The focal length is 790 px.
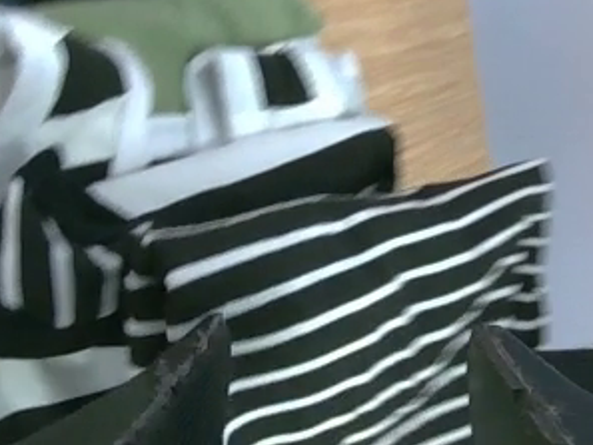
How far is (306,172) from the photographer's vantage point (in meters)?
0.242

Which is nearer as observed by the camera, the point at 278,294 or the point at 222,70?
the point at 278,294

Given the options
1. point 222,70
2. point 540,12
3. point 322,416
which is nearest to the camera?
point 322,416

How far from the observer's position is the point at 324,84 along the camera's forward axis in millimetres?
253

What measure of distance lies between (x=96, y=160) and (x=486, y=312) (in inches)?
4.63

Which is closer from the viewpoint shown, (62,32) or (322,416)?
(62,32)

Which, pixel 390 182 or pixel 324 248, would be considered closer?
pixel 324 248

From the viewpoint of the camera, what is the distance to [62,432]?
0.095 m

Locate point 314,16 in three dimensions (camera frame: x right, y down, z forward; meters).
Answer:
(0.007, -0.072, 0.279)

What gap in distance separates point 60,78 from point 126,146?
1.43 inches

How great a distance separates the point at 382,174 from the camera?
0.275 metres

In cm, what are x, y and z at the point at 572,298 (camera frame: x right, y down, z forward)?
(18.0, 5.0, 49.7)

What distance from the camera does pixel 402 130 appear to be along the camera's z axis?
37.1 cm

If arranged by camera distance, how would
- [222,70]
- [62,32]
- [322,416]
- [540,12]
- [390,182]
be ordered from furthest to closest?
[540,12] → [390,182] → [222,70] → [322,416] → [62,32]

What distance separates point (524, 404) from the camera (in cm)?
9.7

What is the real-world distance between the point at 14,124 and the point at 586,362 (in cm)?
16.0

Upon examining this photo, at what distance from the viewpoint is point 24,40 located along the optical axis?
16.0 centimetres

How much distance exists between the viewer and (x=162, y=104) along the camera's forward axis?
22.0cm

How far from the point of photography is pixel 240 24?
0.799 ft

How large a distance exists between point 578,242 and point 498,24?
0.144 meters

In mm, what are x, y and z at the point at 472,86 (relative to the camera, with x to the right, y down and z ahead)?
(96, -74, 421)

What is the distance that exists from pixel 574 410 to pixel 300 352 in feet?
0.312

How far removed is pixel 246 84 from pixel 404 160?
0.155 m
